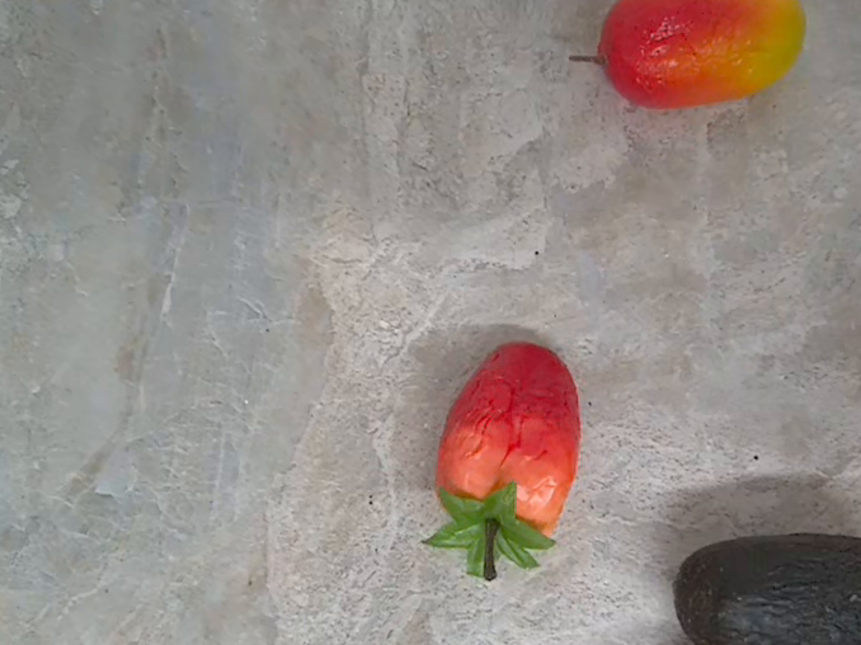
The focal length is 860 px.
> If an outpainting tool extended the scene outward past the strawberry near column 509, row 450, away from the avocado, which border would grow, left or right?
Left.
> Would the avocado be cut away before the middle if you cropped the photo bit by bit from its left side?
No.
